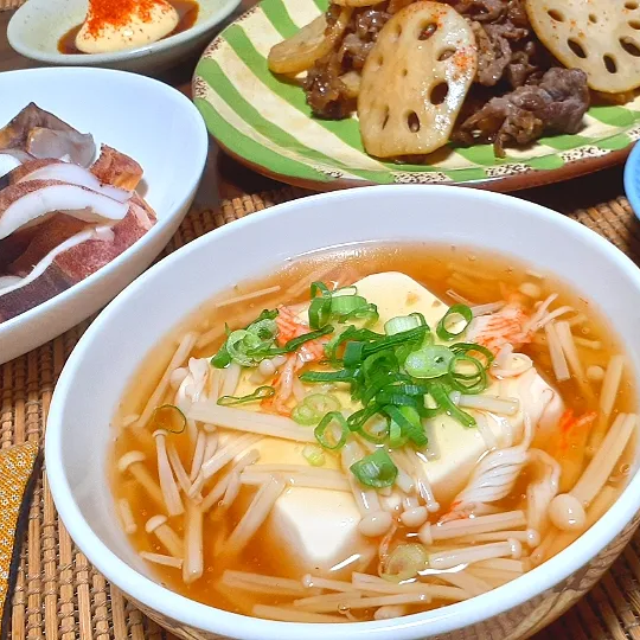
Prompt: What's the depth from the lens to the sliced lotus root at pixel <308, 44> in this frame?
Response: 438 millimeters

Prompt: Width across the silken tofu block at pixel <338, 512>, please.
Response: 70 millimeters

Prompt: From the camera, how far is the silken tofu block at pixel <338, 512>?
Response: 247 millimeters

